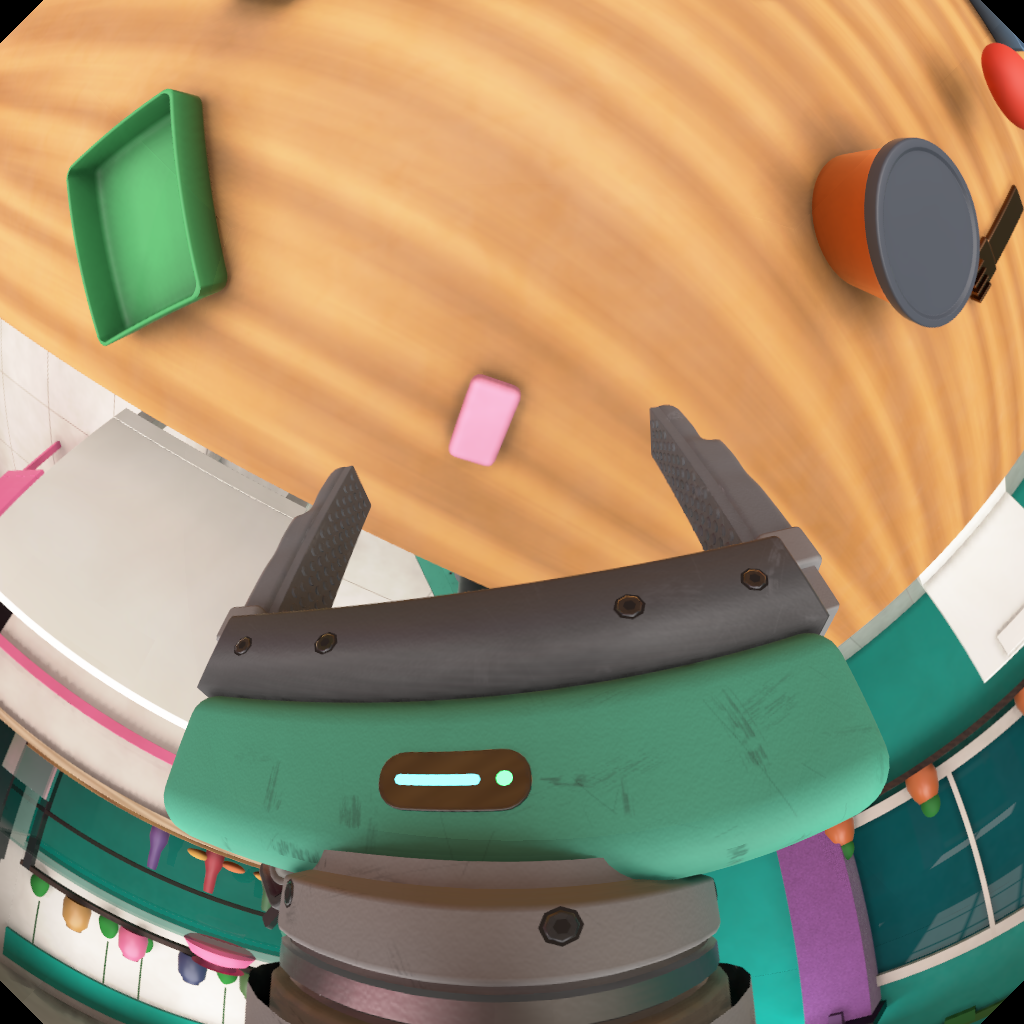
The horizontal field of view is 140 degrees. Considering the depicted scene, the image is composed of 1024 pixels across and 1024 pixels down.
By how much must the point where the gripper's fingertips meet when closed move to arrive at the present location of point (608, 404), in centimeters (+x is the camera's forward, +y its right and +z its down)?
(7.7, 5.9, -4.1)

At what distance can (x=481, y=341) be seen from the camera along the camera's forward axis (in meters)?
0.206

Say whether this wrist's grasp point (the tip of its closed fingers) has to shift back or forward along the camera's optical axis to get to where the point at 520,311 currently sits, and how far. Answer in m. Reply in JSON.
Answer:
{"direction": "forward", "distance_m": 0.045}

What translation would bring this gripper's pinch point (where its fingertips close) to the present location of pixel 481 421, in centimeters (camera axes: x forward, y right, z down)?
(6.8, -1.2, -2.8)

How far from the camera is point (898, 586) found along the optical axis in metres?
0.350

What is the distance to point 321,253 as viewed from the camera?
17.1 centimetres

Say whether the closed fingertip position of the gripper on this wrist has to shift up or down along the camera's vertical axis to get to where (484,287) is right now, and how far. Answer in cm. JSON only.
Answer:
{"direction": "up", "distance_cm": 9.2}

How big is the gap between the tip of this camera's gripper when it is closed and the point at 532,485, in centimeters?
11.1

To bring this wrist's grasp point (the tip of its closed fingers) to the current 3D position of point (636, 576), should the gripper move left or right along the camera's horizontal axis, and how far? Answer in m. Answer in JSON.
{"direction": "right", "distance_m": 0.024}

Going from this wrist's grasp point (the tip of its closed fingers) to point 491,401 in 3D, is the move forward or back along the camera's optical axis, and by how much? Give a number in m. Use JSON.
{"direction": "forward", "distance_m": 0.061}

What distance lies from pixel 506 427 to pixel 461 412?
1.01 inches

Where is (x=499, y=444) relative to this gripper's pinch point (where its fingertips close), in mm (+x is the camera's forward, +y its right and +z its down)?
(78, -3, -17)

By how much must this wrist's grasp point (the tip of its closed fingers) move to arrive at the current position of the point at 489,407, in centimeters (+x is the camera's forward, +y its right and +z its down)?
(6.3, -0.8, -3.5)

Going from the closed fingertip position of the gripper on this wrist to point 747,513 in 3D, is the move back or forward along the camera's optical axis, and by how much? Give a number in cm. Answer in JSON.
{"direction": "back", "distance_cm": 6.6}

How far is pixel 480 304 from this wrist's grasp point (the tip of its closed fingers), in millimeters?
96

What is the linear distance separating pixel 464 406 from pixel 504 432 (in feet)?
0.086

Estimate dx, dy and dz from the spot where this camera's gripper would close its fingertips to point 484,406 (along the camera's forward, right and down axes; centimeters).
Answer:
(6.3, -1.0, -3.5)

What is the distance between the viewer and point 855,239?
0.125 m

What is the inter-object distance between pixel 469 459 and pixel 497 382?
4.7 centimetres

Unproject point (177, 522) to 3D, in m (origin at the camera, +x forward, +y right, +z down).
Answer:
(0.494, -0.508, 0.016)
